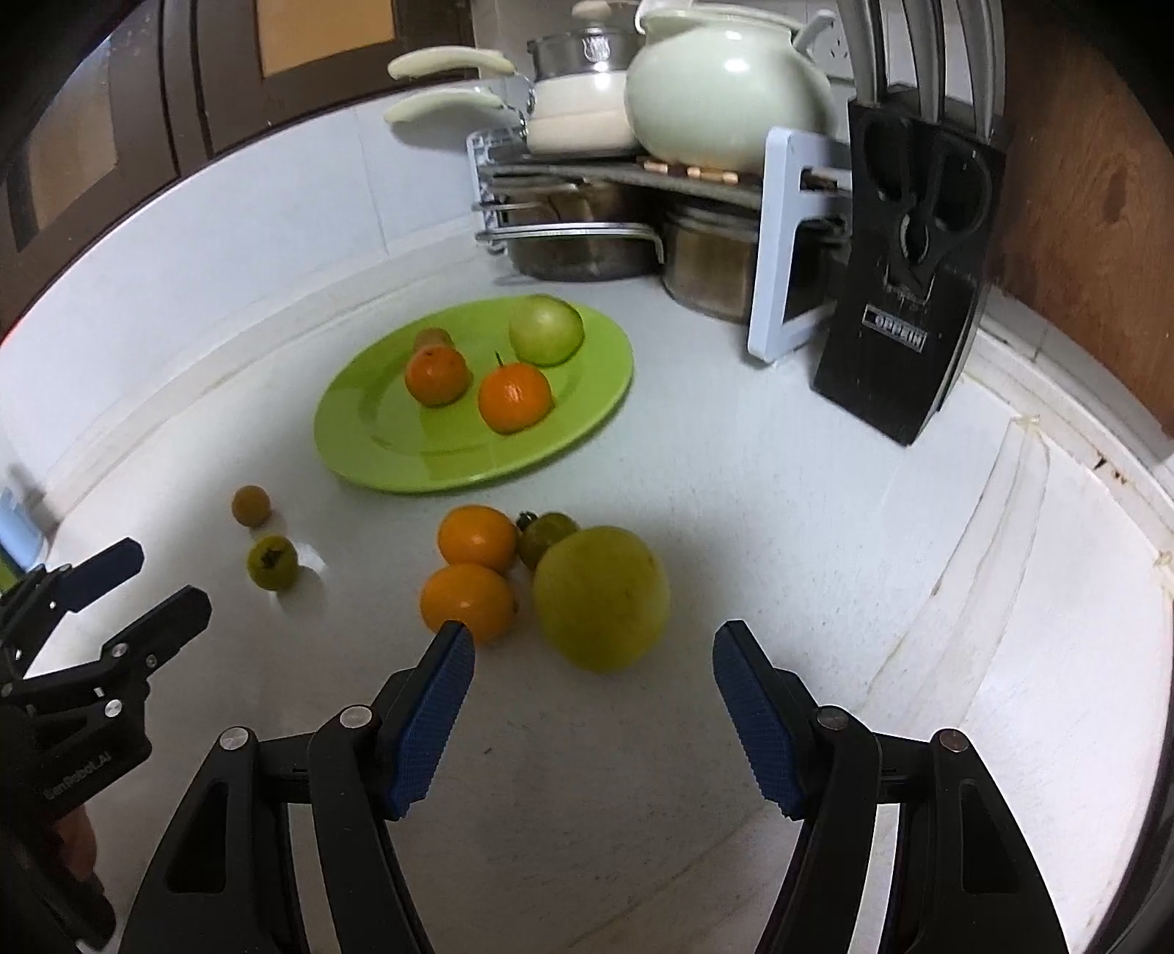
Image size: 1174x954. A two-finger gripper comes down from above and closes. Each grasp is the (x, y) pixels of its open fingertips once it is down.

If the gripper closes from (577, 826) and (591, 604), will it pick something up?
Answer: No

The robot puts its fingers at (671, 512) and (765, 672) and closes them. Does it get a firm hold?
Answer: No

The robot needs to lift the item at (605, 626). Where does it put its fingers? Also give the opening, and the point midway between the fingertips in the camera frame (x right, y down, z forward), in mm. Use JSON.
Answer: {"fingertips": [[513, 625], [691, 608]], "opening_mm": 68, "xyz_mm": [3, 43, 167]}

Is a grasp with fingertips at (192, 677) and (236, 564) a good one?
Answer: No

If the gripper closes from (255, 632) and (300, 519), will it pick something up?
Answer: Yes

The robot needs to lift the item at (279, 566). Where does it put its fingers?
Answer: [[251, 607], [311, 539]]

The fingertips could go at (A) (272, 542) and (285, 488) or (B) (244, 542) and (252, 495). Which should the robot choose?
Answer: B

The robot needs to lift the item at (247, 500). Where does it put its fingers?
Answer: [[228, 539], [285, 487]]

